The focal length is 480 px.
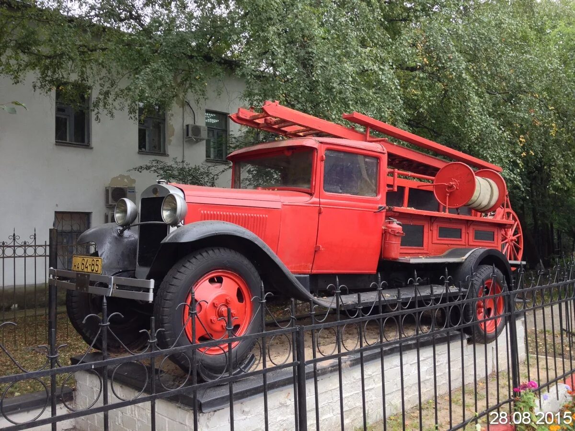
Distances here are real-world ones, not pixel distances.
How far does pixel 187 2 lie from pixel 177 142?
5251 millimetres

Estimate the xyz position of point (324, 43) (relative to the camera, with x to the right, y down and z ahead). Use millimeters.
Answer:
(527, -2471, 6973)

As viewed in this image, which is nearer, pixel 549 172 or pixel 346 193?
pixel 346 193

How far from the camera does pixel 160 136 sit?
12.8m

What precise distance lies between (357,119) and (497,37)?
5.37 metres

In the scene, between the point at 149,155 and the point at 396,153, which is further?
the point at 149,155

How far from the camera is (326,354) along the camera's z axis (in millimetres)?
4160

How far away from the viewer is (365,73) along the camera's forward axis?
778 centimetres

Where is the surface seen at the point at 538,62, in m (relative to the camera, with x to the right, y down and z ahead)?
(4.79, -2.91, 9.25)

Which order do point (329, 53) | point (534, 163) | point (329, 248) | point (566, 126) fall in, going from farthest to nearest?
point (534, 163)
point (566, 126)
point (329, 53)
point (329, 248)

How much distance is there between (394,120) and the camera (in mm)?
8195

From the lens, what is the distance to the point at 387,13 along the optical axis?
9992mm

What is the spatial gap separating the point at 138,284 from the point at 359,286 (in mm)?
2558

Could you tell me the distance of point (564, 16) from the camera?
11742 mm

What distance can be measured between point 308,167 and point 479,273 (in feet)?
7.78

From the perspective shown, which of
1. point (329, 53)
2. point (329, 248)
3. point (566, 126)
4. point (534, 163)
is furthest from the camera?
point (534, 163)

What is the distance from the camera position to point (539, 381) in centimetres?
407

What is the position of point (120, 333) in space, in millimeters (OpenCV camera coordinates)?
(-1478, 1045, 4305)

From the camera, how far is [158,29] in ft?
25.7

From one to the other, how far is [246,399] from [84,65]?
778 centimetres

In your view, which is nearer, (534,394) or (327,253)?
(534,394)

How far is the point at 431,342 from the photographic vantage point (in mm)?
4578

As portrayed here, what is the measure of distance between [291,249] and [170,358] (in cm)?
163
